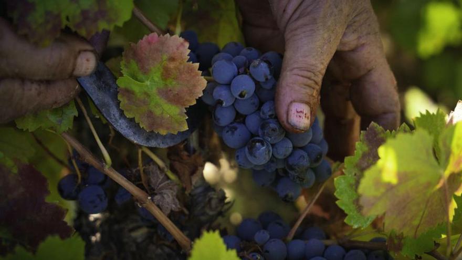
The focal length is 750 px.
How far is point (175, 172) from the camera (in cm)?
43.4
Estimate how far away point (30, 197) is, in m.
0.372
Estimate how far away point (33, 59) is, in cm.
35.9
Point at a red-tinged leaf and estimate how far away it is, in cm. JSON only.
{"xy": [159, 83], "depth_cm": 39.4}
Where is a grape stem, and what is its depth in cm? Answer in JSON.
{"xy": [130, 189], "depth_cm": 39.5}
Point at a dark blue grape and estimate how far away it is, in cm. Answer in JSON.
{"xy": [93, 199], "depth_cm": 42.5}
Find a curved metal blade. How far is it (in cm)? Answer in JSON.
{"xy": [124, 124], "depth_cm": 39.9}
